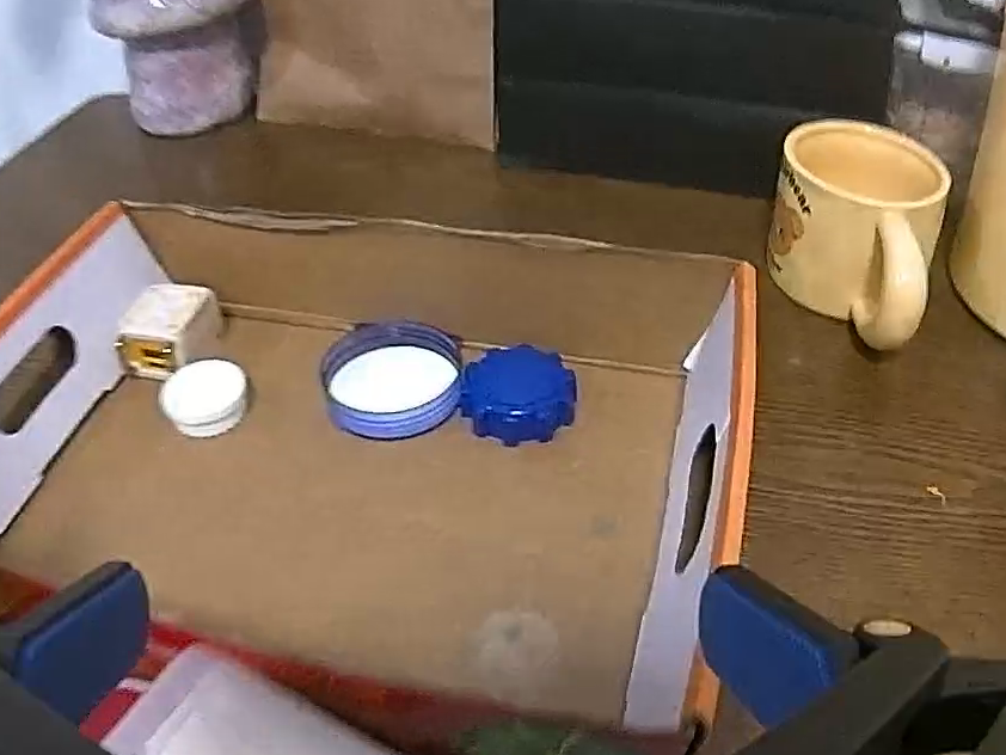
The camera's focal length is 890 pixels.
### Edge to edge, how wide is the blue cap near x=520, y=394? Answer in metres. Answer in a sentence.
The width across the blue cap near x=520, y=394 works out to 0.051 m.

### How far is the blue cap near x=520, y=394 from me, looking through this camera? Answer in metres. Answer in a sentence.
Measured from the camera, the blue cap near x=520, y=394 is 0.395 m away.

